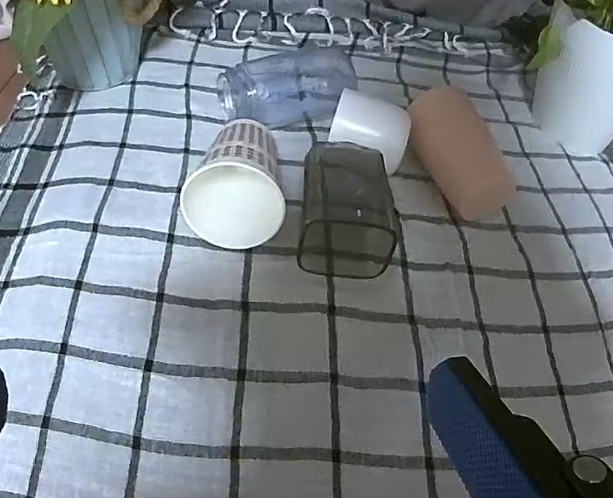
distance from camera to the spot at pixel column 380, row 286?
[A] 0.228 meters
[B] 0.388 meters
B
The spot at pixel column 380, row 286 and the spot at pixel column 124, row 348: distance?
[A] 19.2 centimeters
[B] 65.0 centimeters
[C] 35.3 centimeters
A
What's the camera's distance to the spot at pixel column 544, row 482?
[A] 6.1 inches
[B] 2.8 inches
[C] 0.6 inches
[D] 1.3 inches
B
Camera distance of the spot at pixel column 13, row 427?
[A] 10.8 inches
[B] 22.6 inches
A
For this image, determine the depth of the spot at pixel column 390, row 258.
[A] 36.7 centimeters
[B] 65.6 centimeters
A
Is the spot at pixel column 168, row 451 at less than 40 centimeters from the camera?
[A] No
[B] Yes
B
